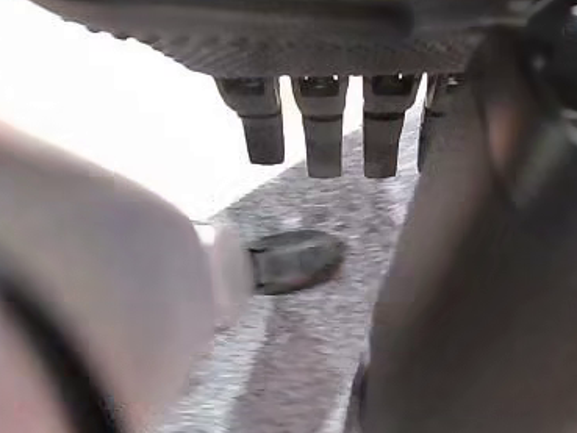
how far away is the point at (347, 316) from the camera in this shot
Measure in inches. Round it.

22 in.

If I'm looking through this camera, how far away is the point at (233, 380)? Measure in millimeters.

561 mm.

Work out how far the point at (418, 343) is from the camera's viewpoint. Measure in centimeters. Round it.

7 cm.

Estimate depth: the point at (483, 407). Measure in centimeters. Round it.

7 cm.

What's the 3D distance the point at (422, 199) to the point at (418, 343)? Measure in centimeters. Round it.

2 cm.

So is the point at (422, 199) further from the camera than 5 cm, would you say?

Yes.

